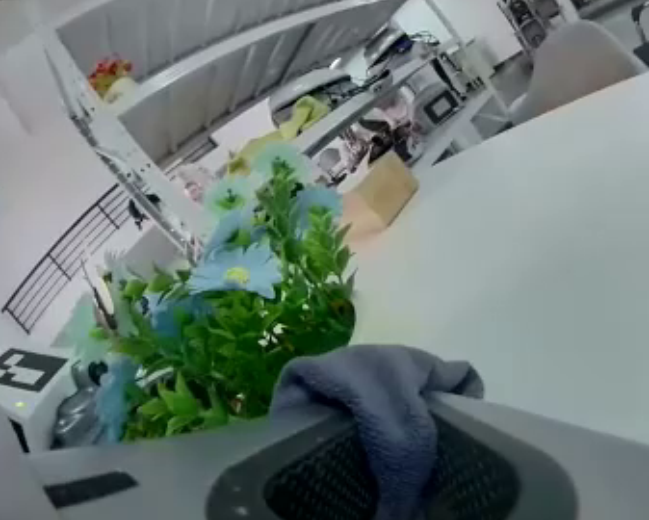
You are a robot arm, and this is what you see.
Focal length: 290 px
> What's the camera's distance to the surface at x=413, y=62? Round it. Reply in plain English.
I'd estimate 1.2 m.
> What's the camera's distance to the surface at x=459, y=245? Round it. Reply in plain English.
I'd estimate 0.3 m.
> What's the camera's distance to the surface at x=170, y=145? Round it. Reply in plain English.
I'd estimate 1.3 m.
